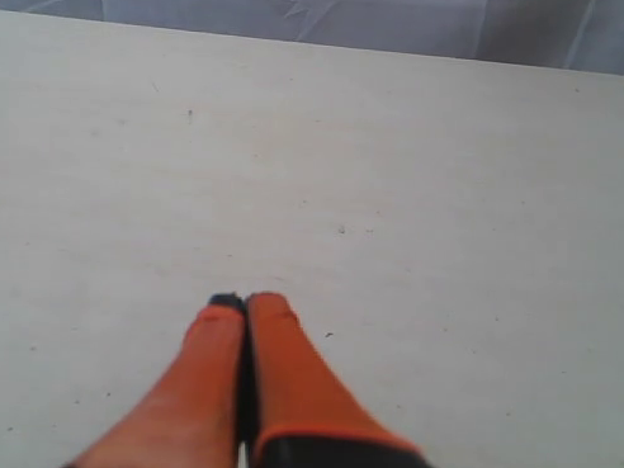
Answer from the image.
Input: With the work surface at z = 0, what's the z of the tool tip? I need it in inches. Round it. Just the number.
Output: 7
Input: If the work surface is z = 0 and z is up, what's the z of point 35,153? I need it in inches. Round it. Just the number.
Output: 0
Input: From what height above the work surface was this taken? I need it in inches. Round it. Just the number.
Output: 10
